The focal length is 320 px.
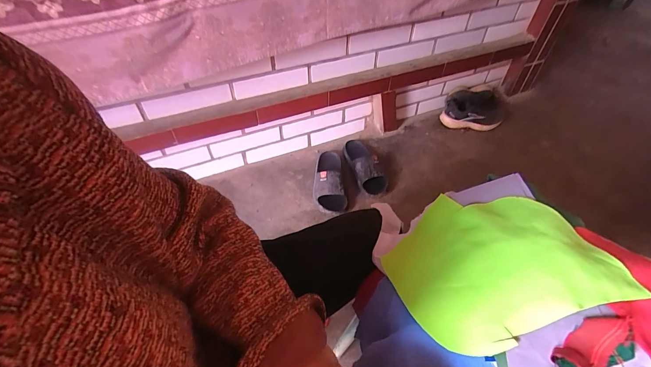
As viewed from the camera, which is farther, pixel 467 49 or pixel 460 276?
pixel 467 49

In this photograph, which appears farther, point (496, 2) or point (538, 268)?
point (496, 2)

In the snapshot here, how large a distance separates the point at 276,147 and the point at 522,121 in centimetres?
100.1

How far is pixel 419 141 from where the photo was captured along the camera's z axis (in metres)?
1.250

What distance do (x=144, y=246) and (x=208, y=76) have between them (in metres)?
0.642

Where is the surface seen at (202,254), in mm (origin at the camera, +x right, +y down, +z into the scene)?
(-118, 68, 305)

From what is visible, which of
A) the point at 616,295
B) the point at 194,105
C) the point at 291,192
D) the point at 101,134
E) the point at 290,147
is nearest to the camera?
the point at 101,134

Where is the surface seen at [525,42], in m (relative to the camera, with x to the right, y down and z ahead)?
(0.806, -0.566, 1.262)

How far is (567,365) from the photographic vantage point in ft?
0.788

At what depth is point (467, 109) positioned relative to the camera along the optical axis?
1289mm

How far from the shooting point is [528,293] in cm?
27.6

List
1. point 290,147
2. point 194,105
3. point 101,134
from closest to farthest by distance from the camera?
point 101,134 → point 194,105 → point 290,147

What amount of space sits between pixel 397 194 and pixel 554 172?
580 mm

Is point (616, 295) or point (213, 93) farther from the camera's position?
point (213, 93)

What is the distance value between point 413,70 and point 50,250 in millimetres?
1136

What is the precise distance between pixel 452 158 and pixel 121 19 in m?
1.103

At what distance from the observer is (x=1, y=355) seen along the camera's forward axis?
11.7 cm

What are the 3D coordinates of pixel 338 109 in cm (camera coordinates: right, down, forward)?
(4.7, -26.2, 111.3)

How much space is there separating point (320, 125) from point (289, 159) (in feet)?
0.558

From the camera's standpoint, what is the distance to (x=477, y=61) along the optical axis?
1208 mm

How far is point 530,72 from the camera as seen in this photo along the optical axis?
1.383 metres

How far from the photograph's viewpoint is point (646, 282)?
281mm

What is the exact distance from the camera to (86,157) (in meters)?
0.191
